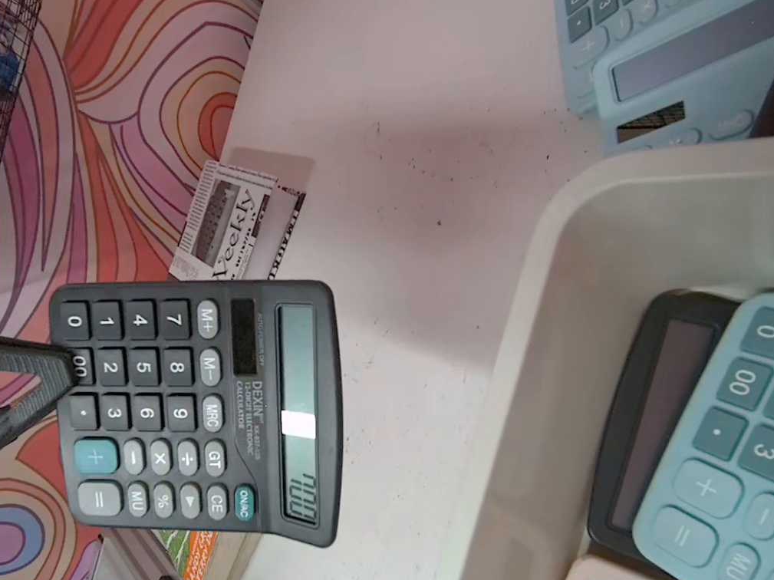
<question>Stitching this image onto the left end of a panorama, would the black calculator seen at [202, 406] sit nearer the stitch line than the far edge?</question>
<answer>no</answer>
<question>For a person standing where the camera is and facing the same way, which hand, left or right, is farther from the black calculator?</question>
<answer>right</answer>
